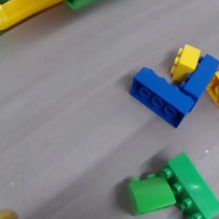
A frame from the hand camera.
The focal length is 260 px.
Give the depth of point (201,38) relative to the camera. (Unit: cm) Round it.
33cm.

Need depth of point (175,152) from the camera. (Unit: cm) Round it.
25cm.

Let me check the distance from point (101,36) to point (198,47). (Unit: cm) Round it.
13cm.

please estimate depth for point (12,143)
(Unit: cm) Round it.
25cm.

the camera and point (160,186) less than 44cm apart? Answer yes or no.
Yes.

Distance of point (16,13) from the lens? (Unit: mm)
286mm.

